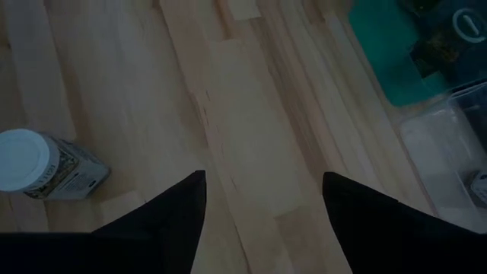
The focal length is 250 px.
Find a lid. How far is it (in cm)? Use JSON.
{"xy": [29, 152], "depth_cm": 17.4}
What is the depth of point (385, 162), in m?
0.34
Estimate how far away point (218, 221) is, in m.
0.28
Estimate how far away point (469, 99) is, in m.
0.36
